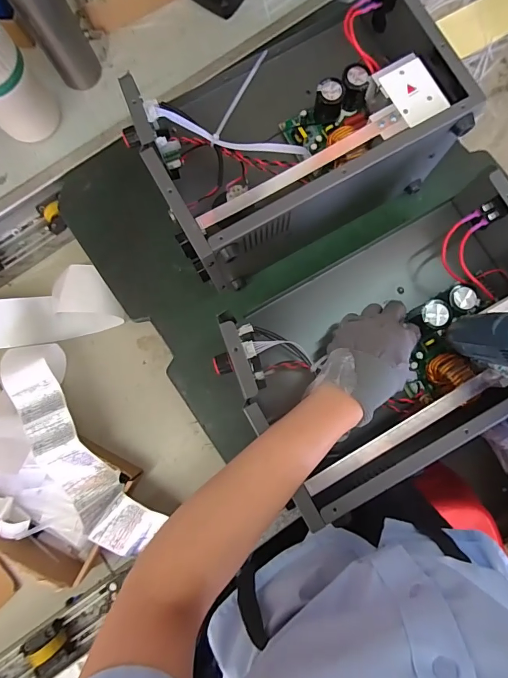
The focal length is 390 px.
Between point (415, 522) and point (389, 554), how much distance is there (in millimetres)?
203

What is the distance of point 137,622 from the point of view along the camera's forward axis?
0.876 feet

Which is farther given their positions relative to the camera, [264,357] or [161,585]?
[264,357]

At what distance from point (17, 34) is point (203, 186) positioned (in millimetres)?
410

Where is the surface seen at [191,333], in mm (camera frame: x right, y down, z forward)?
(-93, -9, 582)

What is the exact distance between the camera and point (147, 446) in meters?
0.647

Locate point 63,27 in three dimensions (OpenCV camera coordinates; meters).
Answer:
(-0.268, -0.441, 0.537)

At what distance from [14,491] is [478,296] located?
720 millimetres

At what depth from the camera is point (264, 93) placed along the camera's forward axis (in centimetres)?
51.6

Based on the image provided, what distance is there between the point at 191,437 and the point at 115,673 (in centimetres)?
41.3

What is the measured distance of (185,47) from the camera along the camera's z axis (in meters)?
0.623

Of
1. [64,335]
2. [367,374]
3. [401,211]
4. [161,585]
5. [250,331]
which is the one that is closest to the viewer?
[161,585]

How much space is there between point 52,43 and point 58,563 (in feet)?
2.555

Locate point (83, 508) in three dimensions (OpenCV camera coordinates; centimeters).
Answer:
(-26.6, 26.3, 61.7)

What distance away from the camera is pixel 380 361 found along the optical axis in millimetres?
361

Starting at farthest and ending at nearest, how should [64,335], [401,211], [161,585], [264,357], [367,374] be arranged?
[64,335]
[401,211]
[264,357]
[367,374]
[161,585]

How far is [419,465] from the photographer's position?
0.371 metres

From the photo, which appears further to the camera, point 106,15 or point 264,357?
point 106,15

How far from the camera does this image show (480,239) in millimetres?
473

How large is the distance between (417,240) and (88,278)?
48.8 centimetres

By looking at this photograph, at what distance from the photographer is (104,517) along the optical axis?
57.6 centimetres

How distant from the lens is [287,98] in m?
0.519

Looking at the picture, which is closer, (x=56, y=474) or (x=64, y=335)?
(x=56, y=474)
